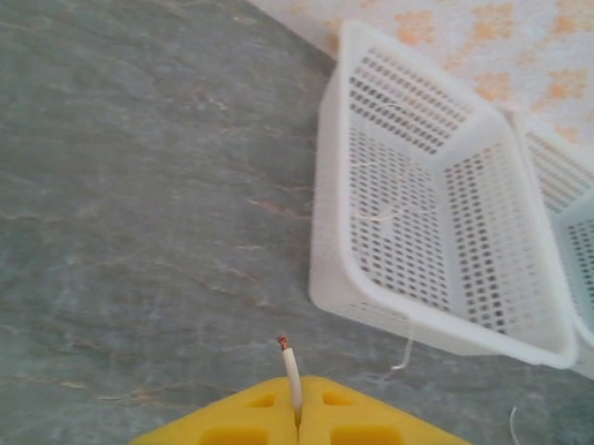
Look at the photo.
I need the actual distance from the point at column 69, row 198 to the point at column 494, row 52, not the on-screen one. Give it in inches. 21.6 in
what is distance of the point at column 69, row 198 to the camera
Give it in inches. 13.3 in
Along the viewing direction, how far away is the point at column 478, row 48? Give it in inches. 23.8 in
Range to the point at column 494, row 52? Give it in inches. 23.8 in
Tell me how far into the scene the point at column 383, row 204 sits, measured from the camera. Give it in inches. 20.6 in
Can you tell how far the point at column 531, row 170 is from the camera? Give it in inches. 21.6 in
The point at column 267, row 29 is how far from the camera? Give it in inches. 23.4 in
